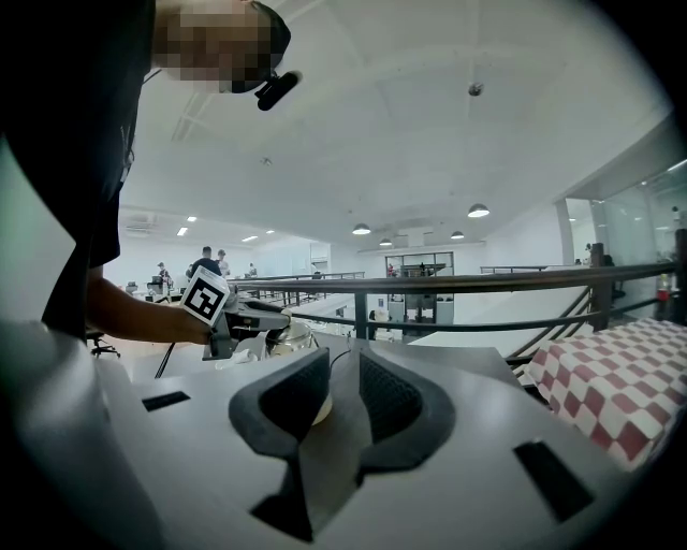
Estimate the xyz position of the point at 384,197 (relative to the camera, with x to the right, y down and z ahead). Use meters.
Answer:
(1.209, -2.208, 4.488)

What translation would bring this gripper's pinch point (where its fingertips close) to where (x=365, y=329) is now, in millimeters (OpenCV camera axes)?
(121, 253, 722)

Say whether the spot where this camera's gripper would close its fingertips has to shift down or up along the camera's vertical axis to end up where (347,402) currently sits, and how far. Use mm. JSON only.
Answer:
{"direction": "down", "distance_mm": 283}

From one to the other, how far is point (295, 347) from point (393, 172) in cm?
424.6

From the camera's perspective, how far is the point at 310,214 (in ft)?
14.73

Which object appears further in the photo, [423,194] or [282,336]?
[423,194]

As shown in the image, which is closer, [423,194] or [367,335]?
[367,335]

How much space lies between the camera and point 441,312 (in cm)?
674.8

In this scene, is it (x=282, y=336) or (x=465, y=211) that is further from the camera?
(x=465, y=211)

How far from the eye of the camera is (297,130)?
222.1cm

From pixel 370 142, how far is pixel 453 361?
3.54 metres

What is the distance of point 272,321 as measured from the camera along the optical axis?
28.2 cm

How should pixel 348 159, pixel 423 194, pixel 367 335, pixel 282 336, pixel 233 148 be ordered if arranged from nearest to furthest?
pixel 282 336
pixel 367 335
pixel 233 148
pixel 348 159
pixel 423 194

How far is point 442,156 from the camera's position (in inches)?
106.58

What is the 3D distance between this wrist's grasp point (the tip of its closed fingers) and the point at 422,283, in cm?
67.4

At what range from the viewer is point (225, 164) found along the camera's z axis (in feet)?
7.40

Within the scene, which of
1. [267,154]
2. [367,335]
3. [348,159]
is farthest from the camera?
[348,159]

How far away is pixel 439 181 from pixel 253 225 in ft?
15.33

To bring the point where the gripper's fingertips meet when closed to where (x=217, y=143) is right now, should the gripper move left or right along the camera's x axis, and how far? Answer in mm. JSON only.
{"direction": "left", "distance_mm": 2174}

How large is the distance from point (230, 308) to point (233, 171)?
348.9cm

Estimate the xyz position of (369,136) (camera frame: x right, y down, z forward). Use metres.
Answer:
(0.480, -2.507, 2.494)

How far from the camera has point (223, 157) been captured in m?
2.15

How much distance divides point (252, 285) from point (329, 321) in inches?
31.16

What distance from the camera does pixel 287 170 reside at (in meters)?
3.13

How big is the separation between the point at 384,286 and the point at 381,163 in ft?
11.60

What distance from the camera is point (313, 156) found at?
9.433 feet

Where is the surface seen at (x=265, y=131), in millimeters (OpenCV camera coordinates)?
(-1323, -2367, 2075)
